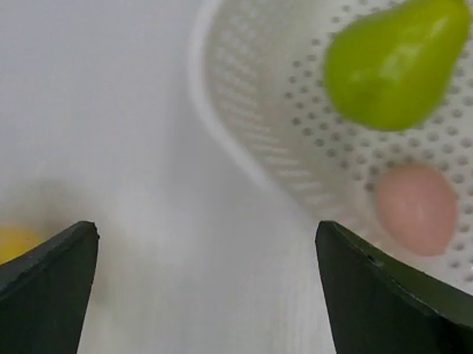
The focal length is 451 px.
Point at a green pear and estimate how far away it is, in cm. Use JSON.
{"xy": [399, 58], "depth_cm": 25.2}
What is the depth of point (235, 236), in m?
0.348
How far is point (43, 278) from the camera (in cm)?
10.0
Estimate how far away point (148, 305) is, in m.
0.370
